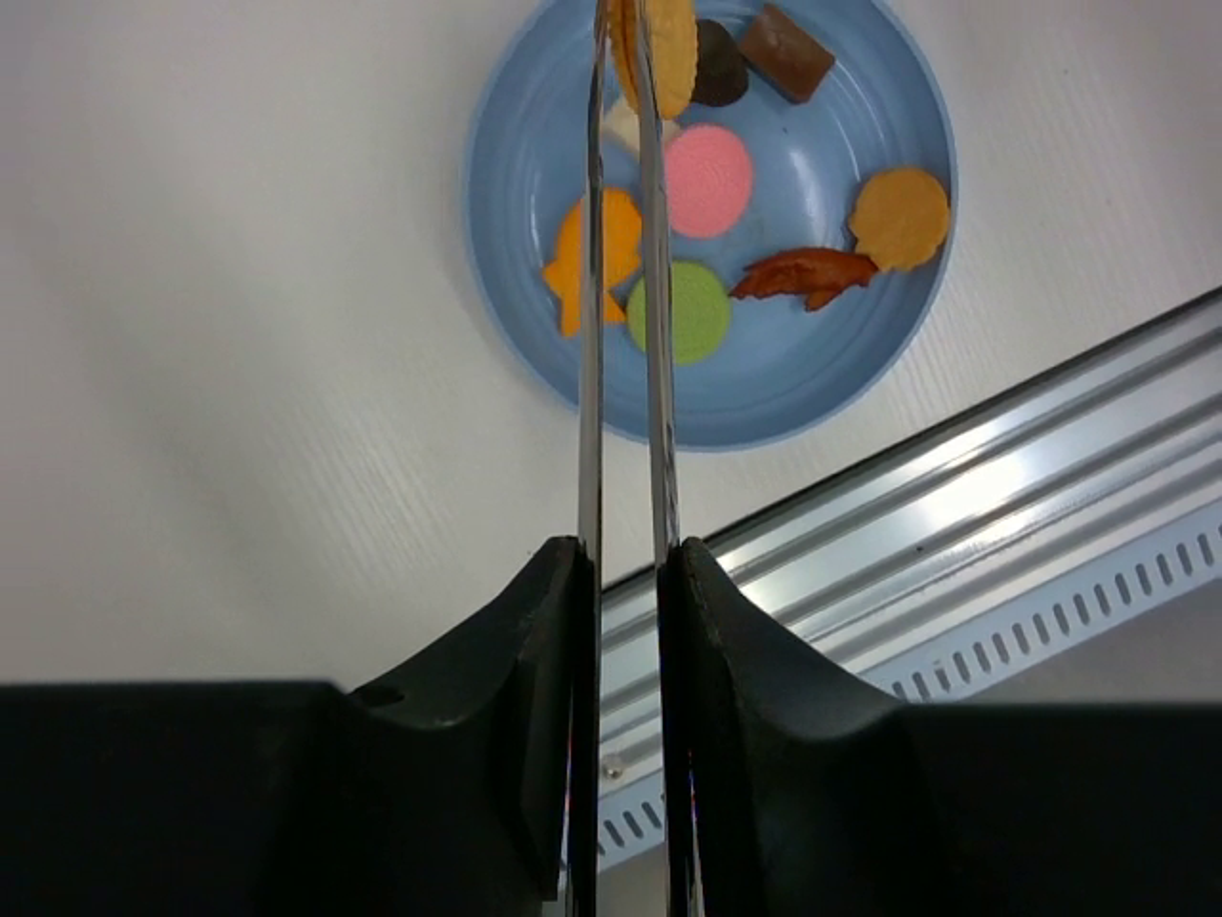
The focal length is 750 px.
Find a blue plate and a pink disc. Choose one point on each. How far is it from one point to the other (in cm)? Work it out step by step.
Blue plate: pixel (821, 365), depth ~ 33.2 cm
Pink disc: pixel (707, 176), depth ~ 30.3 cm
Offset across the image ~ 9.1 cm
Depth offset = 33.2 - 30.3 = 2.9 cm
Distance = sqrt(offset across the image**2 + depth offset**2) = sqrt(9.1**2 + 2.9**2) = 9.6 cm
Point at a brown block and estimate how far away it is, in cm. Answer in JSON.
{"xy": [783, 50], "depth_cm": 29.3}
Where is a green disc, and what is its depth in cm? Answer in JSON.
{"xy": [686, 312], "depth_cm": 32.0}
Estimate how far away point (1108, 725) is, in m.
0.03
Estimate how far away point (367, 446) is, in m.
0.34
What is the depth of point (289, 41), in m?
0.30
